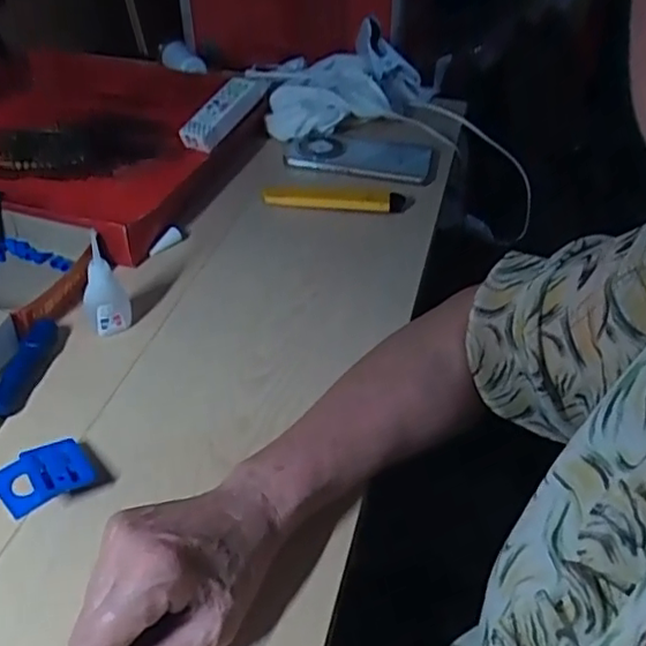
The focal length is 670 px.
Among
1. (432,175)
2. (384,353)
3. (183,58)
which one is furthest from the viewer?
(183,58)

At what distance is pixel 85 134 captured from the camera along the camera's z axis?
2.562 ft

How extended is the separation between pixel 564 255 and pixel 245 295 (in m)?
0.28

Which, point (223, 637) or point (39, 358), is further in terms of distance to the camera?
point (39, 358)

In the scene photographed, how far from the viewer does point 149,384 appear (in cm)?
49.5

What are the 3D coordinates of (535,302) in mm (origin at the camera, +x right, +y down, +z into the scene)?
(135, -13, 423)

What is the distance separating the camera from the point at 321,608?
37.9 cm

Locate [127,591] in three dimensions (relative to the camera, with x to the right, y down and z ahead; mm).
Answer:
(-92, 126, 311)

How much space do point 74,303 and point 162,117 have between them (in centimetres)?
40.4

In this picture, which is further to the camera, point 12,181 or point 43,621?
point 12,181

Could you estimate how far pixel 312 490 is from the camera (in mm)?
392

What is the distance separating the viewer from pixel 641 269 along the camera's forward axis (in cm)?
33.1

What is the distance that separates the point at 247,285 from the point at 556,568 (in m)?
0.38

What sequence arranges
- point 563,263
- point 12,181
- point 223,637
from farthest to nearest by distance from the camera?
1. point 12,181
2. point 563,263
3. point 223,637

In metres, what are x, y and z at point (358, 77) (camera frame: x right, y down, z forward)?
(0.049, -0.340, 0.930)

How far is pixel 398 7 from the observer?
1.24 m

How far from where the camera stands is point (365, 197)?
71.6 centimetres

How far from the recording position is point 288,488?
388 mm

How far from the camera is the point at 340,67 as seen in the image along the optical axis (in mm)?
949

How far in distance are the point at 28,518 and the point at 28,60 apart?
695 mm

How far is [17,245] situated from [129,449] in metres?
0.26

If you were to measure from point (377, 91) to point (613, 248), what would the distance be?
2.006ft

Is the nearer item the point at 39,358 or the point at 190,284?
the point at 39,358
